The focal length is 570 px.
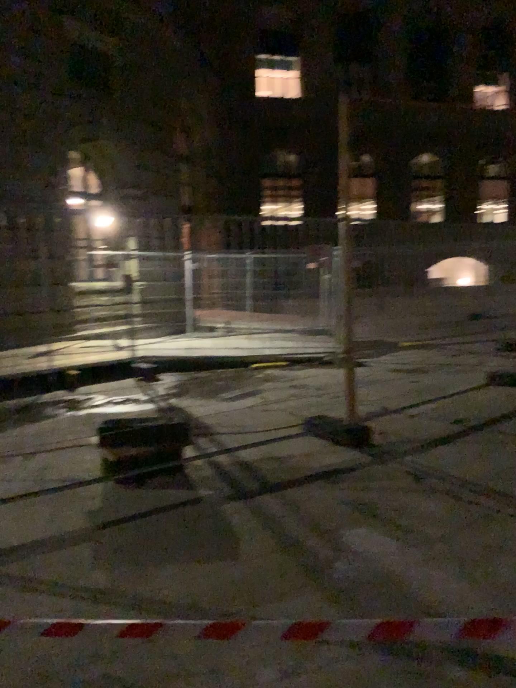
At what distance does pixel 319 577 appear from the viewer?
2.81 metres

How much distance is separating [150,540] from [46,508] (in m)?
0.94

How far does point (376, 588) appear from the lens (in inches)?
106

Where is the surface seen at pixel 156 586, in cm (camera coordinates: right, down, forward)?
(-49, 121, 278)

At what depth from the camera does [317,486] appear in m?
4.04

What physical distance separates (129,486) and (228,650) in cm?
210

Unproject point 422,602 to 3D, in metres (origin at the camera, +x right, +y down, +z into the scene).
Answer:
(0.74, 1.18, 2.55)

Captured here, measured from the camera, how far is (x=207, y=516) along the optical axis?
3.59m

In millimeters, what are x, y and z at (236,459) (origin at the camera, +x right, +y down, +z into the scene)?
(-166, 1006, 4676)

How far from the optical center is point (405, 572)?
9.24 ft

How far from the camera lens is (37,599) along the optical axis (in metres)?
2.67

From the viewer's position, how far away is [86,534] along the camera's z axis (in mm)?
3373

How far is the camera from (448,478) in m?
4.06

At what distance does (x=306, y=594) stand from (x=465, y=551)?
93 centimetres

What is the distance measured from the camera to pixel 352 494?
3.86m
